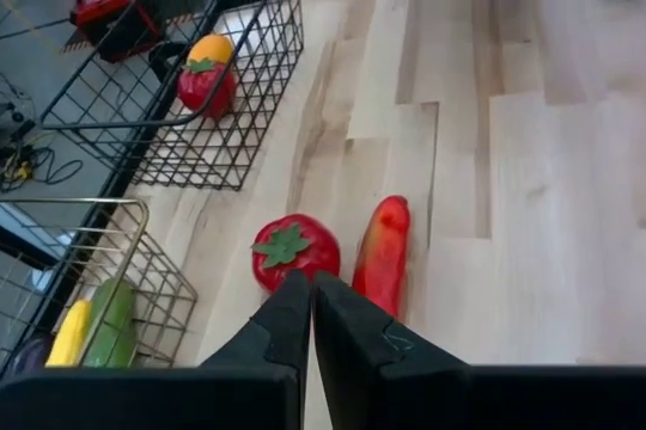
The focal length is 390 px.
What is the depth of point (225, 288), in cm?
35.3
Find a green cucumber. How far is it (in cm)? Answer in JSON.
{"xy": [113, 342], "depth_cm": 31.4}
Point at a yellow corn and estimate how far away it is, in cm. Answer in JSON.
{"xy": [73, 330], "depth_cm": 34.7}
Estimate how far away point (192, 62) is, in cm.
46.9
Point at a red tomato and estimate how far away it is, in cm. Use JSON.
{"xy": [293, 245], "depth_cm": 27.4}
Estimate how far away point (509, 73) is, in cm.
37.0
